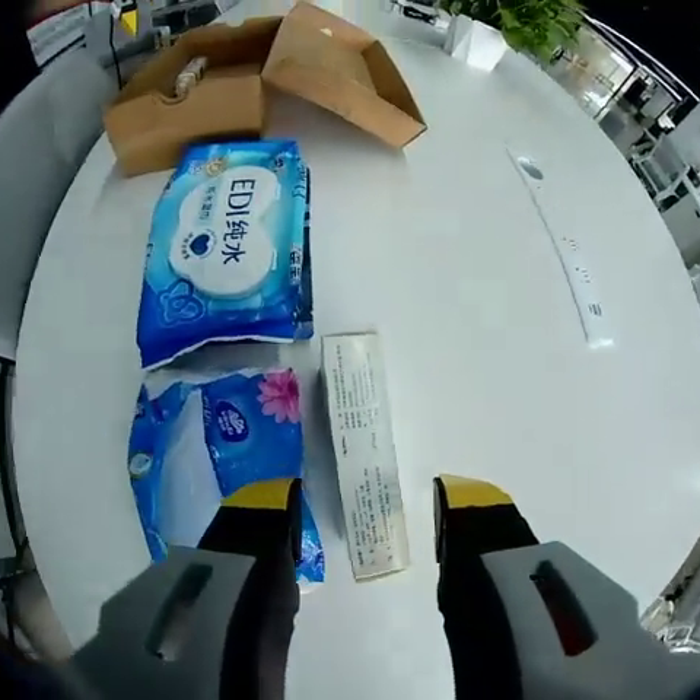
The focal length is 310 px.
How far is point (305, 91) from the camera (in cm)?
18.2
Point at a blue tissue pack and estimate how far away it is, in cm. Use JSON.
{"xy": [228, 452], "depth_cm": 12.3}
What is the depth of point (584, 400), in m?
0.24
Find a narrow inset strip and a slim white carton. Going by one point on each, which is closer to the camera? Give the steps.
Narrow inset strip: at (563, 241), depth ≈ 29.6 cm
Slim white carton: at (363, 444), depth ≈ 13.0 cm
Compare the depths: 13.0 < 29.6
Closer: slim white carton
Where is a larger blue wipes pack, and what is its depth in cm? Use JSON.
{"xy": [228, 248], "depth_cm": 17.3}
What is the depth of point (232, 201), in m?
0.18
